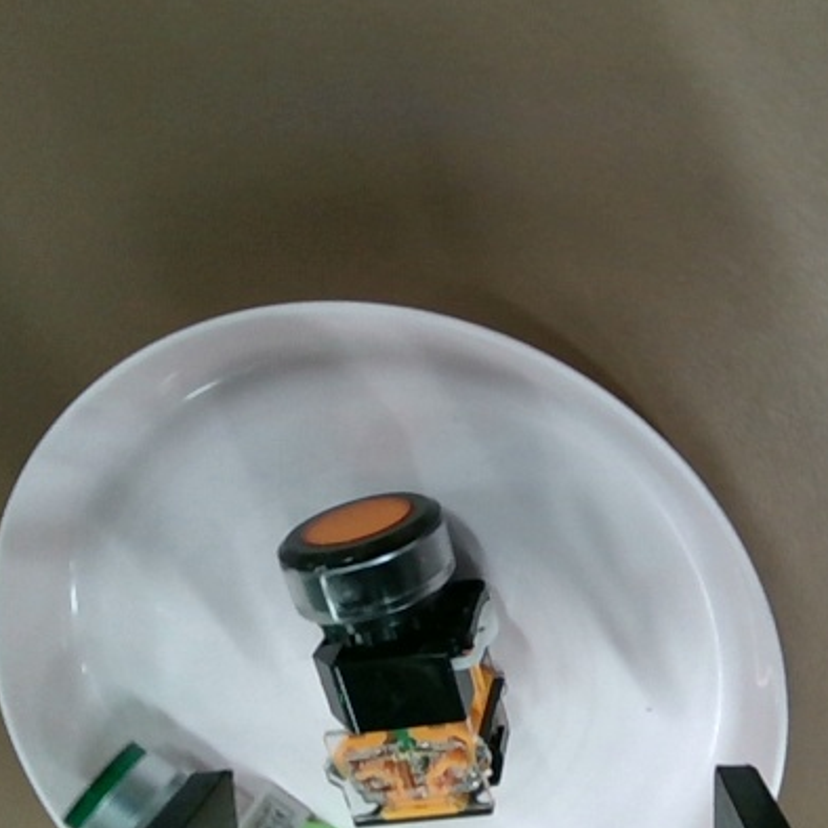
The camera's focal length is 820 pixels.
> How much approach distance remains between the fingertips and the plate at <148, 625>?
Roughly 4cm.
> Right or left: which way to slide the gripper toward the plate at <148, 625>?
Left.
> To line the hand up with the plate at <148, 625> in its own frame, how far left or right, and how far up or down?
Left: 8cm, then up: 2cm.
